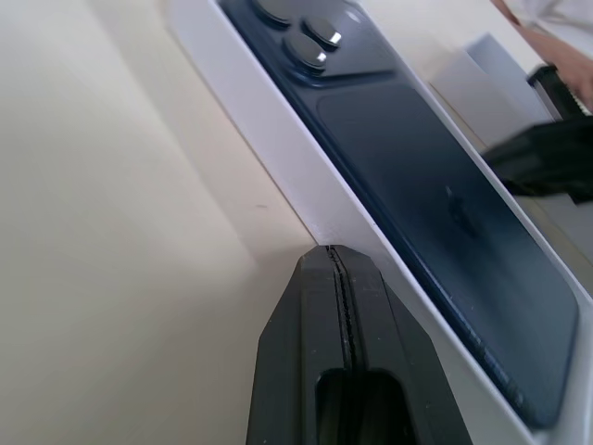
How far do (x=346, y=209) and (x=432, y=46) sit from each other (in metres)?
0.25

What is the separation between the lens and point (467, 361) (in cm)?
8.3

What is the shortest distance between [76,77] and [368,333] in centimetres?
10.1

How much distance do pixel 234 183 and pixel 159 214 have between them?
2.5 centimetres

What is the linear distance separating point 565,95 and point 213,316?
20.8cm

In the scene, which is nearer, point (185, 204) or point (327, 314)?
point (327, 314)

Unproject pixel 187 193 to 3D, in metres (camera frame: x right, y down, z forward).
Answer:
(-0.029, -0.009, 0.099)

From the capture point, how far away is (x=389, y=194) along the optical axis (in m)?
0.10

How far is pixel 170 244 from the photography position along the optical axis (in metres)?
0.09

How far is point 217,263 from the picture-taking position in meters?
0.09

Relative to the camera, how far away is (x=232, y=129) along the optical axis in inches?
4.68

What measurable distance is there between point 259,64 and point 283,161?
1.14 inches

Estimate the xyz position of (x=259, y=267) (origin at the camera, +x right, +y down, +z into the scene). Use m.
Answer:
(-0.010, 0.011, 0.098)

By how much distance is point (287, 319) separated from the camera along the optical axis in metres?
0.07

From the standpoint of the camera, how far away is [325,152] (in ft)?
0.33

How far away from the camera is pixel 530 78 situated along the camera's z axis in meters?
0.20

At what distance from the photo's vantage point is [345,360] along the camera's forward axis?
0.186 ft

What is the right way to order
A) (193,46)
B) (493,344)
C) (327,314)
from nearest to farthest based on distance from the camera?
(327,314), (493,344), (193,46)

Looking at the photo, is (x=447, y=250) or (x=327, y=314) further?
(x=447, y=250)

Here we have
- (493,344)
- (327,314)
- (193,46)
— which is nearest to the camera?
(327,314)

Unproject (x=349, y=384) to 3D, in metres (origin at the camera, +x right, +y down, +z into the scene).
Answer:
(0.008, 0.025, 0.057)

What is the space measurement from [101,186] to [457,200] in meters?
0.10

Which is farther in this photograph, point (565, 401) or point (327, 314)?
point (565, 401)
